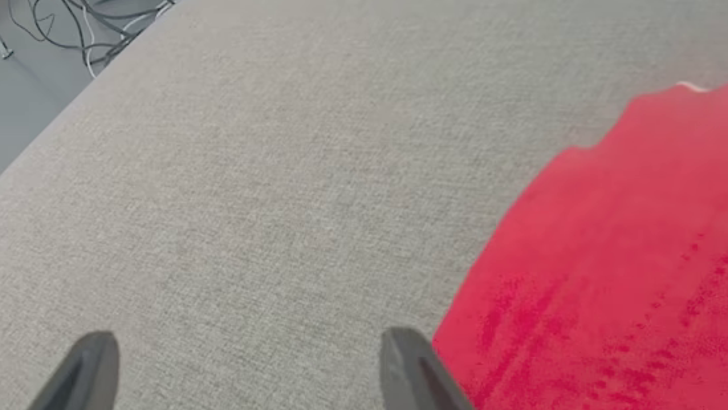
**Question:** Please tell me the depth of the spot at [475, 24] as seen from the camera. No need to be exact.
**Answer:** 30 cm, roughly.

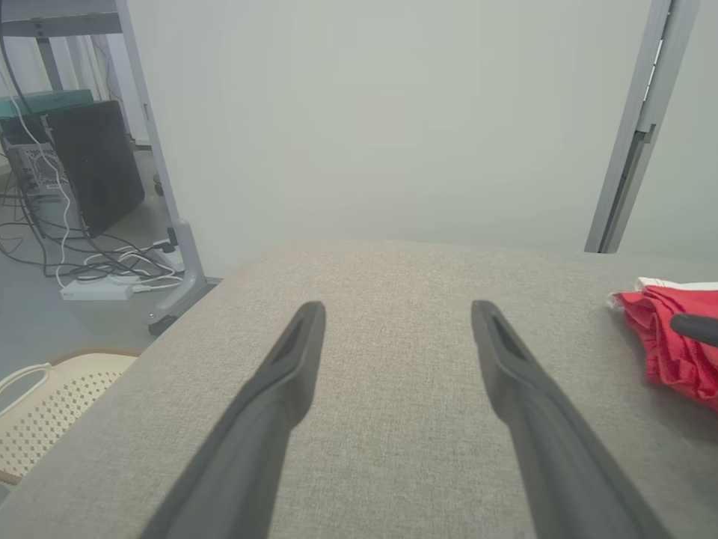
**Question:** Please tell me the depth of the spot at [61, 339] as seen from the camera. No need to be exact.
**Answer:** 102 cm, roughly.

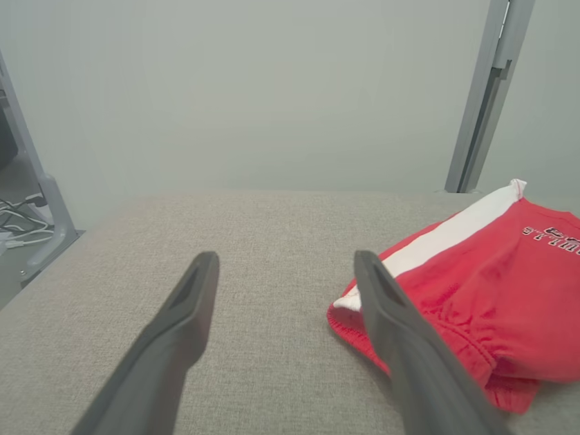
**Question:** Please tell me the depth of the spot at [119, 54] as seen from the camera. No need to be exact.
**Answer:** 64 cm, roughly.

